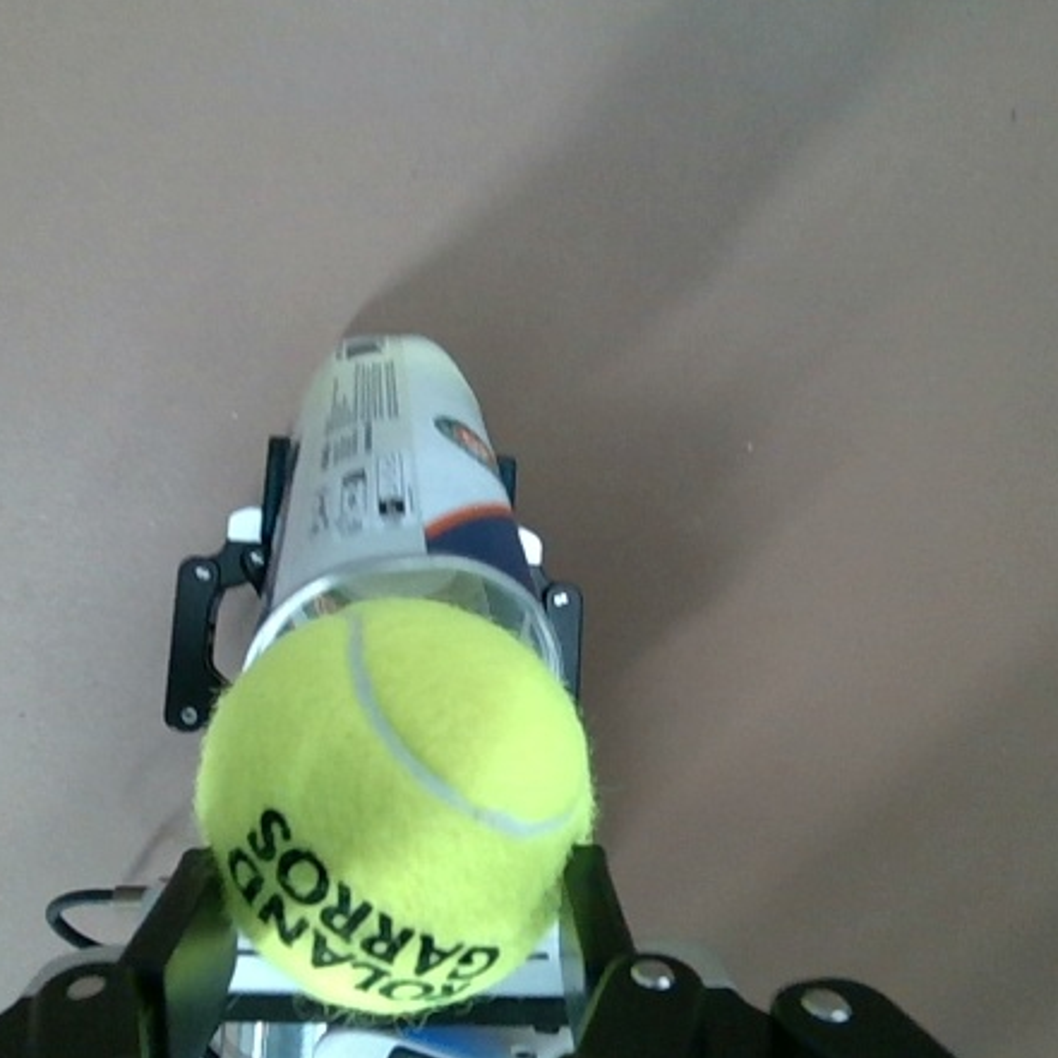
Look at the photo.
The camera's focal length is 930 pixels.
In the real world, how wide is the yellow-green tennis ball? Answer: about 0.059 m
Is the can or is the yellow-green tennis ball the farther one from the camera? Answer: the can
